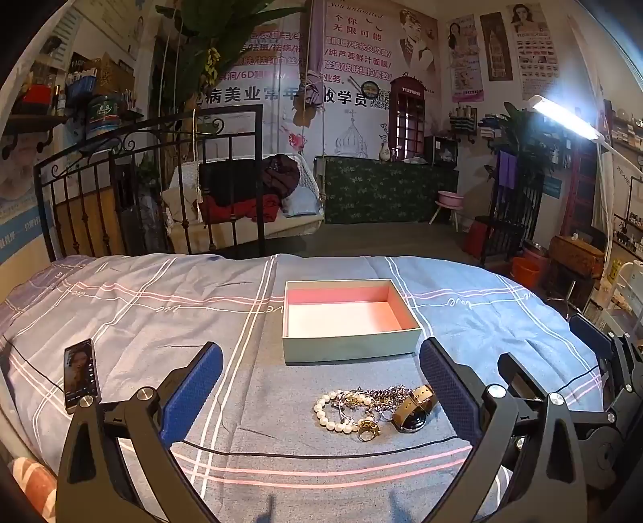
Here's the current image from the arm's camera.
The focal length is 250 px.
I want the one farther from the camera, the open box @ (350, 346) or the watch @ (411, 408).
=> the open box
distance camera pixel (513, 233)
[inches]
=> 73.3 inches
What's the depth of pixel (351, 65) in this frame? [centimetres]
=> 222.9 centimetres
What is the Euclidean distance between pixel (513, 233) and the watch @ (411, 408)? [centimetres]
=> 248.6 centimetres
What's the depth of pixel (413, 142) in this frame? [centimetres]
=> 283.4 centimetres
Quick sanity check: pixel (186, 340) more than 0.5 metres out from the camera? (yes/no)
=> no
